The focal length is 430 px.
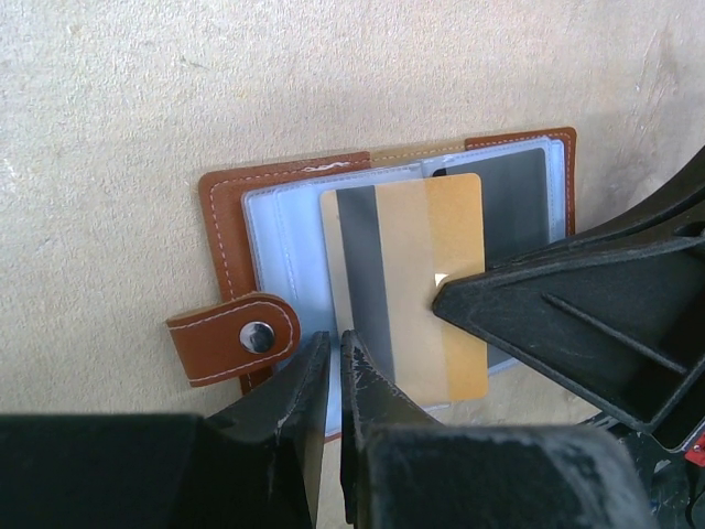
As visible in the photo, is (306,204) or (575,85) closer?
(306,204)

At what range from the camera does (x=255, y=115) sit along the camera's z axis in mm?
132

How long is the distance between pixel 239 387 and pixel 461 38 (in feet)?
0.494

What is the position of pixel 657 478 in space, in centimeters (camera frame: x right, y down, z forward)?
(19.8, 14.0, 28.1)

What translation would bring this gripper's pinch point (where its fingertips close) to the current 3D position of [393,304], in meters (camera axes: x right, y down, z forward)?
(0.021, -0.012, 0.005)

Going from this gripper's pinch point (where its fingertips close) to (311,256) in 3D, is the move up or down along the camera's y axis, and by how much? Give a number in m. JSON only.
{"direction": "up", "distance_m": 0.029}

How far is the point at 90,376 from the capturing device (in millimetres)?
124

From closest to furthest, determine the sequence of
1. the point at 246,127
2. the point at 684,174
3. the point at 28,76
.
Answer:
the point at 28,76 < the point at 246,127 < the point at 684,174

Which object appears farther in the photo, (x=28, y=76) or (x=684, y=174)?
(x=684, y=174)

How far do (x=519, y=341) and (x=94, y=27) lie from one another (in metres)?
0.158

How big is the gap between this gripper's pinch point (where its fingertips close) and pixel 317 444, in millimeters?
45

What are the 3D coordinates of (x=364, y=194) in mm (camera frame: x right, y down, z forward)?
(2, -24, 142)

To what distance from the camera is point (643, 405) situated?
5.54 inches

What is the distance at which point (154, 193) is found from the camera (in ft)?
0.405

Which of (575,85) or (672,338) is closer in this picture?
(672,338)

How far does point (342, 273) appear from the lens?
0.145m

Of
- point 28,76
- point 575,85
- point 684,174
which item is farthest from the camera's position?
point 575,85

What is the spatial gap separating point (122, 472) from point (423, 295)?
13.1 centimetres

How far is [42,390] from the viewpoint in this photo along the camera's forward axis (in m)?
0.119

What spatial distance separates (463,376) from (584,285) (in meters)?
0.055

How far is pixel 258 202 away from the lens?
132mm

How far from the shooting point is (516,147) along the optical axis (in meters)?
0.167

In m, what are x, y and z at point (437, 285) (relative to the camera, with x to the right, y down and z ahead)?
(0.029, 0.006, 0.154)

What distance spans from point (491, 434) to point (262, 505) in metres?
0.037

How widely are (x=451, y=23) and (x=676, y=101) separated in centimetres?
15.3

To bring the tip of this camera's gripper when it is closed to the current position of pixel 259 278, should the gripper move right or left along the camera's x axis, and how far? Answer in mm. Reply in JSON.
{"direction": "left", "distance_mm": 23}

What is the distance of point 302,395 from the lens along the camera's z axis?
88 mm
